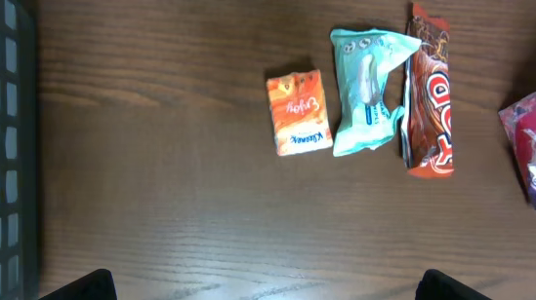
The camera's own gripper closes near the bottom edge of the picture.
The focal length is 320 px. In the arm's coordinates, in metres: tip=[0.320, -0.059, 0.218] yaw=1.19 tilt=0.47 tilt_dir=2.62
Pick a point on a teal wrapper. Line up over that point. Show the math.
Teal wrapper: at (374, 50)
Where the gripper would land: (248, 210)
Gap right in the picture ≈ 0.110 m
Gap up in the picture ≈ 0.150 m
Picture right, in the arm's axes = (cos(yaw), sin(yaw)) = (cos(1.19), sin(1.19)) = (0.372, 0.928)
Picture up, in the arm's axes = (-sin(yaw), cos(yaw)) = (-0.928, 0.372)
Move = gap right * picture right + gap up * picture up = 0.110 * (0.372, 0.928) + 0.150 * (-0.928, 0.372) = (-0.098, 0.158) m
New position = tip + move = (0.320, -0.059) + (-0.098, 0.158) = (0.222, 0.099) m
Distance to move = sqrt((-0.098)^2 + 0.158^2) = 0.186 m
Lined up before the move (within 0.02 m)? 0.186 >= 0.02, so no
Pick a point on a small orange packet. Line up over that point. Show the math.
Small orange packet: at (294, 89)
Where the gripper would land: (248, 210)
Gap right in the picture ≈ 0.040 m
Gap up in the picture ≈ 0.117 m
Picture right, in the arm's axes = (cos(yaw), sin(yaw)) = (cos(1.19), sin(1.19)) = (0.372, 0.928)
Picture up, in the arm's axes = (-sin(yaw), cos(yaw)) = (-0.928, 0.372)
Move = gap right * picture right + gap up * picture up = 0.040 * (0.372, 0.928) + 0.117 * (-0.928, 0.372) = (-0.094, 0.081) m
New position = tip + move = (0.320, -0.059) + (-0.094, 0.081) = (0.226, 0.022) m
Distance to move = sqrt((-0.094)^2 + 0.081^2) = 0.124 m
Lined up before the move (within 0.02 m)? 0.124 >= 0.02, so no
